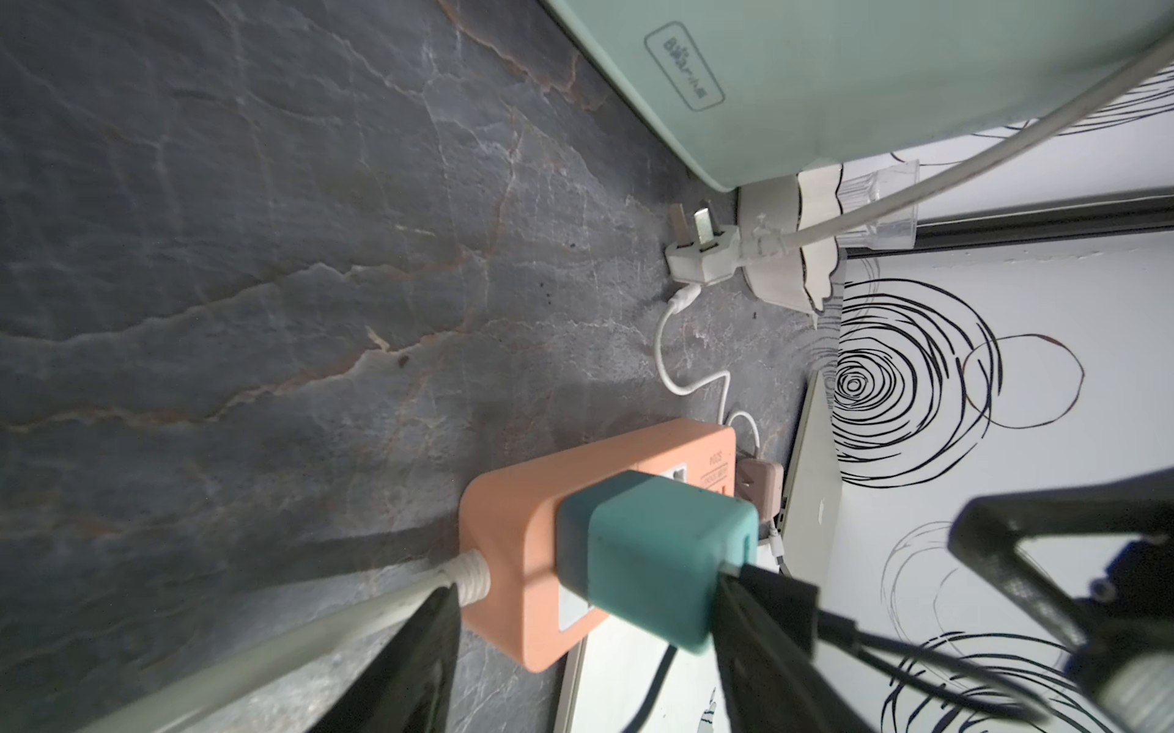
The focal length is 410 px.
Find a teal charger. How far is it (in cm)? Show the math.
Position in the image: (646, 532)
Endpoints: (562, 501), (717, 577)
Apparent size = sqrt((717 - 562)^2 + (577 - 501)^2) = 173 px
Real size ≈ 4.4 cm
Depth = focal length * real size / apparent size = 410 * 4.4 / 173 = 10.4 cm
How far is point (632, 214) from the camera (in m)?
0.19
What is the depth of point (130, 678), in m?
0.08
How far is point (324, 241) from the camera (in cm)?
9.8
